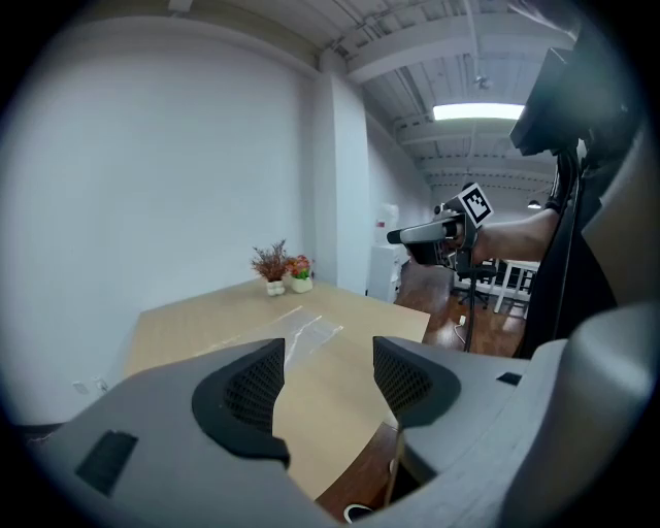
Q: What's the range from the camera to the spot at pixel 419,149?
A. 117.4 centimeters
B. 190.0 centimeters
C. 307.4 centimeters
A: C.
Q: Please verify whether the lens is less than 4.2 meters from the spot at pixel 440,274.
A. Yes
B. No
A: A.
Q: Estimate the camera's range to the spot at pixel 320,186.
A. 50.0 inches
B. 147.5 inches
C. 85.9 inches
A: A.
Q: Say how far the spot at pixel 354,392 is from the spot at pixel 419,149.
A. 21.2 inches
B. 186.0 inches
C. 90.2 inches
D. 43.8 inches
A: B.
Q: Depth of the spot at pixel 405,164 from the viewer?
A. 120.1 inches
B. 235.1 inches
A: A.
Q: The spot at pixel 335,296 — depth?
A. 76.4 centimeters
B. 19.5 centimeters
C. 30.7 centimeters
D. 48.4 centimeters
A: A.
